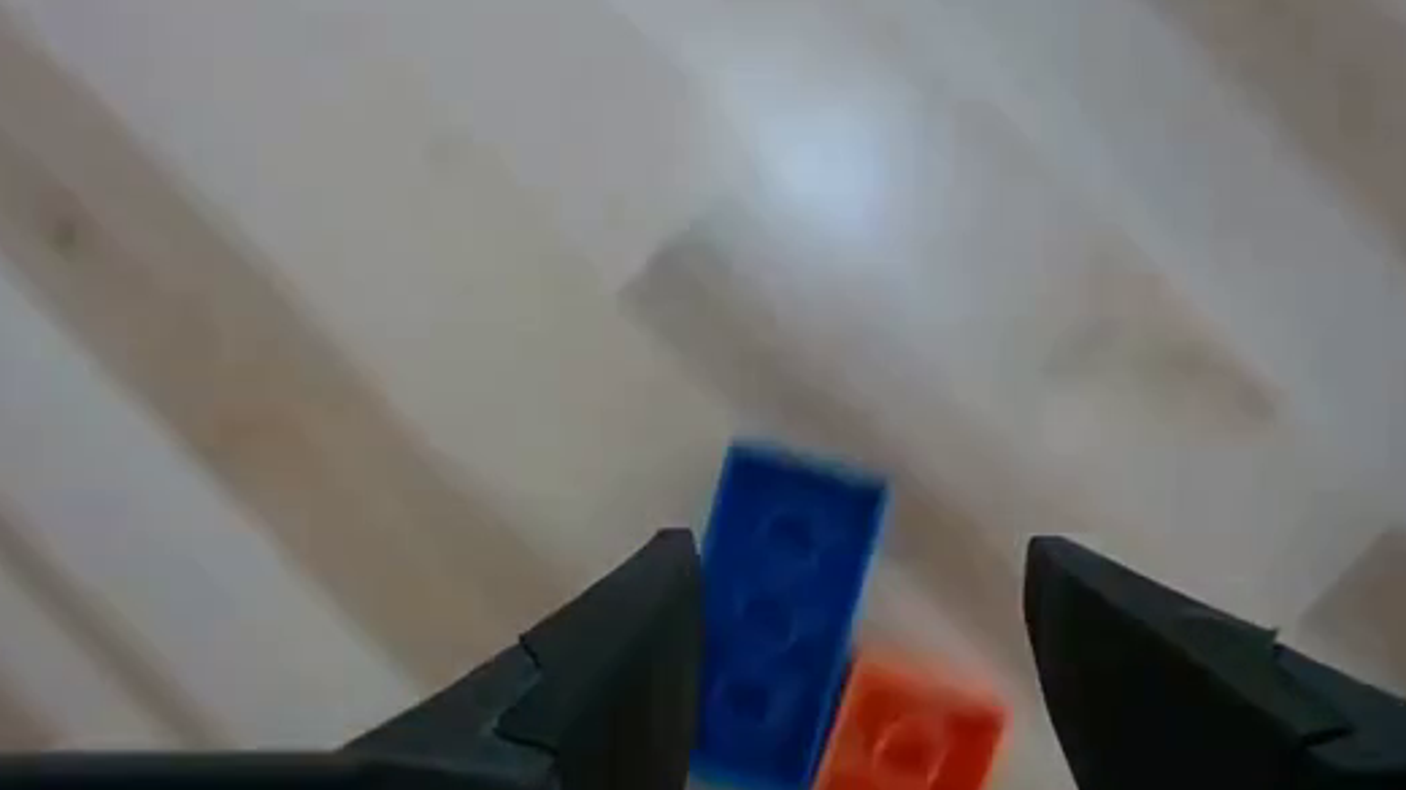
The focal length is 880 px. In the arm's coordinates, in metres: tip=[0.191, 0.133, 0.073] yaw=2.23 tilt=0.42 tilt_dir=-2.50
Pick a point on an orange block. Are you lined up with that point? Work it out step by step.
Orange block: at (912, 745)
Where the gripper would land: (844, 536)
Error right in the image ≈ 0.012 m
Error up in the image ≈ -0.040 m
Image right, in the arm's axes = (cos(yaw), sin(yaw)) = (cos(2.23), sin(2.23)) = (-0.612, 0.790)
Image up, in the arm's axes = (-sin(yaw), cos(yaw)) = (-0.790, -0.612)
Move = error right · image right + error up · image up = 0.012 · (-0.612, 0.790) + (-0.040) · (-0.790, -0.612) = (0.024, 0.034) m
Target = tip + move = (0.191, 0.133) + (0.024, 0.034) = (0.215, 0.167) m
Length of the move = √(0.024² + 0.034²) = 0.042 m
Lined up (within 0.02 m)? 0.042 ≥ 0.02, so no
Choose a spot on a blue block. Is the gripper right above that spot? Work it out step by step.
Blue block: at (790, 623)
Where the gripper would land: (844, 536)
Error right in the image ≈ -0.010 m
Error up in the image ≈ -0.016 m
Image right, in the arm's axes = (cos(yaw), sin(yaw)) = (cos(2.23), sin(2.23)) = (-0.612, 0.790)
Image up, in the arm's axes = (-sin(yaw), cos(yaw)) = (-0.790, -0.612)
Move = error right · image right + error up · image up = -0.010 · (-0.612, 0.790) + (-0.016) · (-0.790, -0.612) = (0.019, 0.002) m
Target = tip + move = (0.191, 0.133) + (0.019, 0.002) = (0.210, 0.135) m
Length of the move = √(0.019² + 0.002²) = 0.019 m
Lined up (within 0.02 m)? 0.019 < 0.02, so yes
